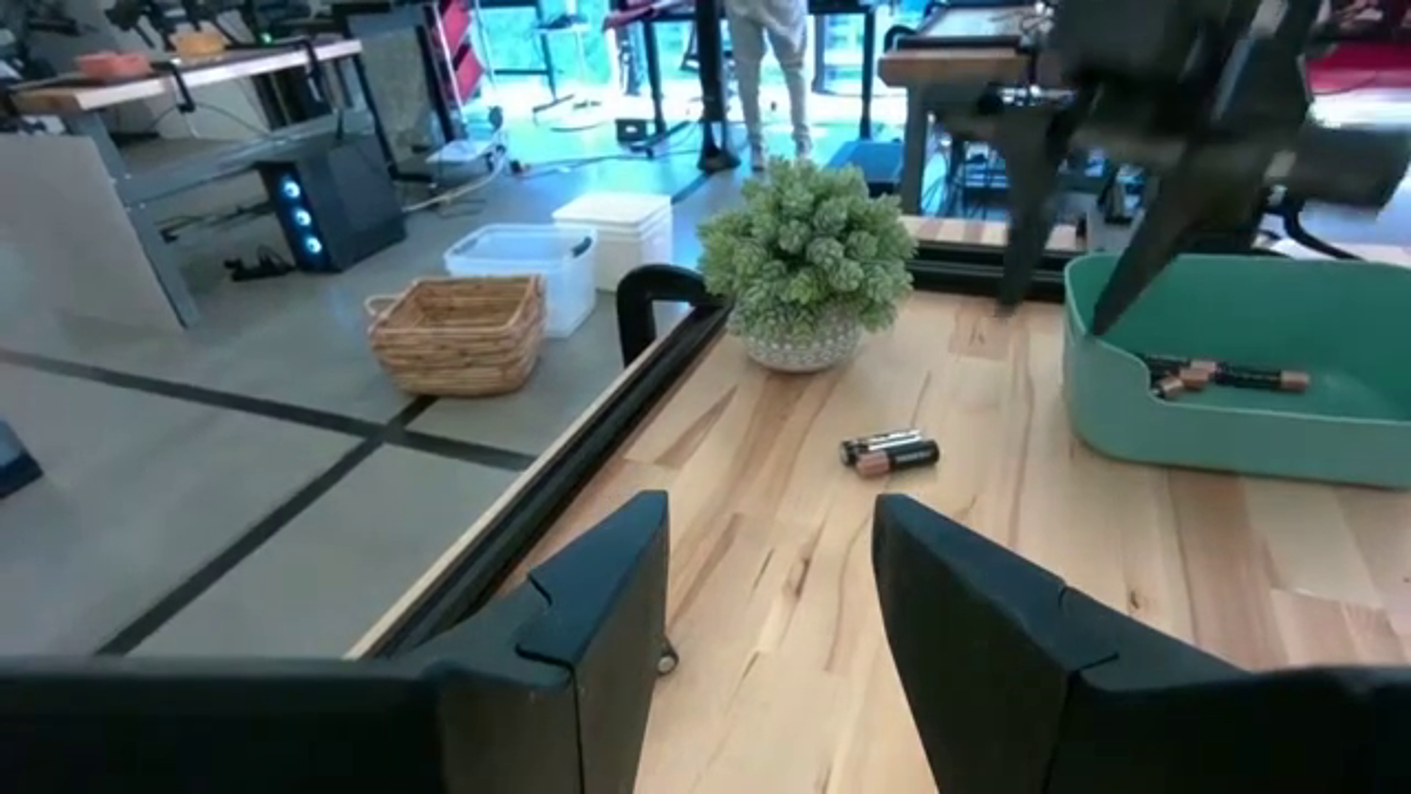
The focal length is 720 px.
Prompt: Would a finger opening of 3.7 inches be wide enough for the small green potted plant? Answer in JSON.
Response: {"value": false}

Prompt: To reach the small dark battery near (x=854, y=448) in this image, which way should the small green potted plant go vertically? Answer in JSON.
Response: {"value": "down"}

